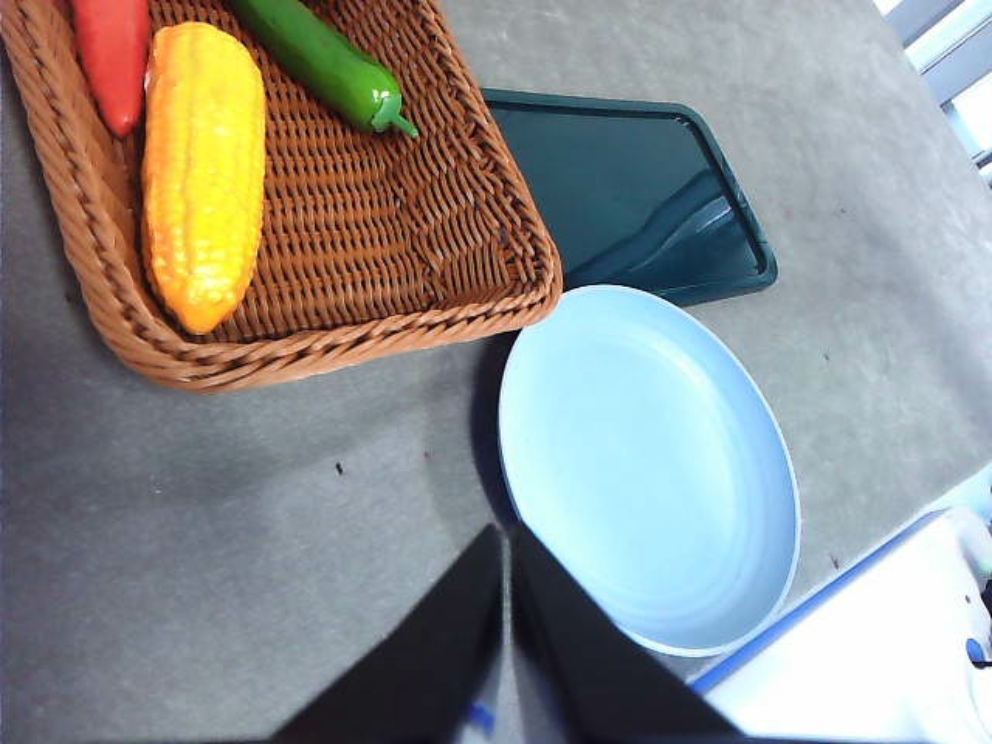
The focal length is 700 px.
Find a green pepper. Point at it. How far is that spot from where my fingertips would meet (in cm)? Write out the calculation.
Where the fingertips would meet: pixel (513, 542), depth ~ 12.3 cm
Green pepper: pixel (327, 64), depth ~ 34.7 cm
Forward = object depth - fingertip depth = 34.7 - 12.3 = 22.4 cm
Right of the fingertips ~ -8.9 cm
Down from the fingertips ~ -18.1 cm
Distance = sqrt(forward**2 + right**2 + down**2) = sqrt(22.4**2 + (-8.9)**2 + (-18.1)**2) = 30.1 cm
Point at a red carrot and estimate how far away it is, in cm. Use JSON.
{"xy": [113, 53], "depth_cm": 29.1}
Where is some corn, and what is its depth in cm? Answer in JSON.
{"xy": [203, 169], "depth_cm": 26.6}
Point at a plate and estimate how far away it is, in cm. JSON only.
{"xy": [651, 467], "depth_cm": 39.8}
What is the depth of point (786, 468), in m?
0.42
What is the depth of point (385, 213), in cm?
36.4
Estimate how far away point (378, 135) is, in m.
0.38
